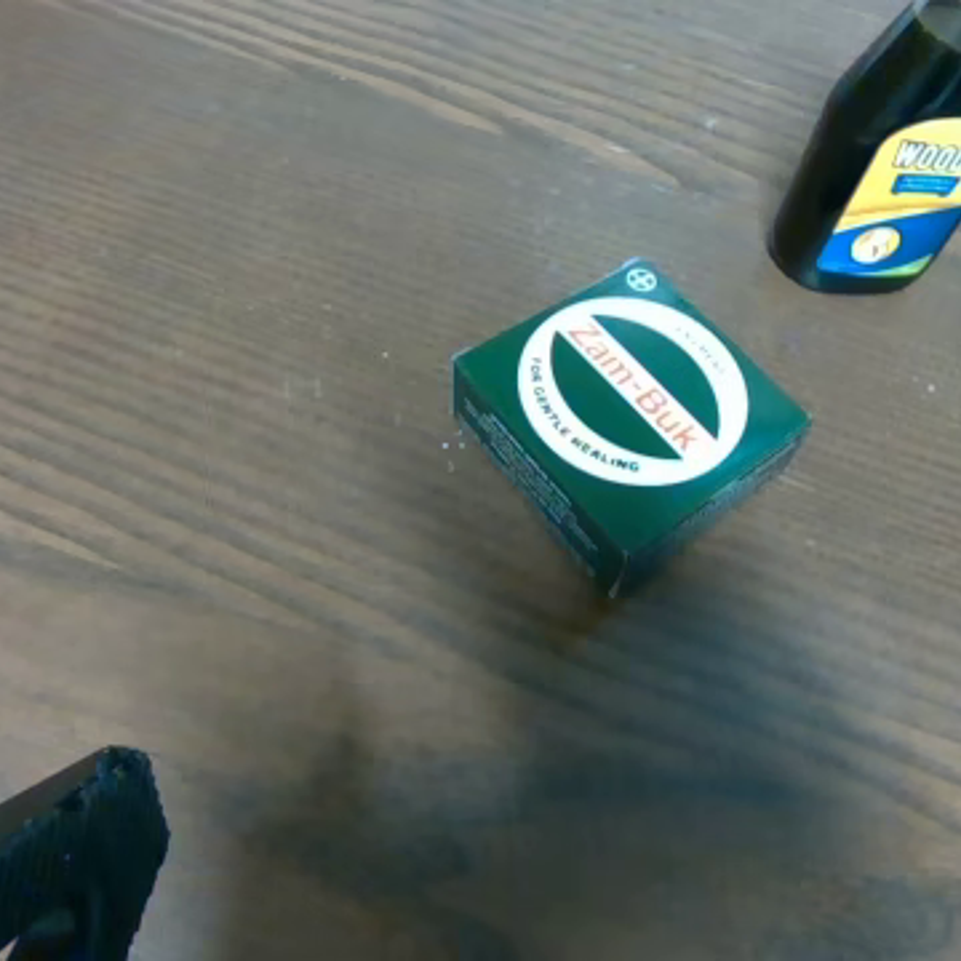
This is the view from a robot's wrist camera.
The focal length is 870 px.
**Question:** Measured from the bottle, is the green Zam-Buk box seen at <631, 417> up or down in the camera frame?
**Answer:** Down

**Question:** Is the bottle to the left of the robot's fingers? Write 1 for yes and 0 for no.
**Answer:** 0

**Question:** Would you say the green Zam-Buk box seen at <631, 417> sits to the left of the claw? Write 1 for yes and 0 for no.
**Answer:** 0

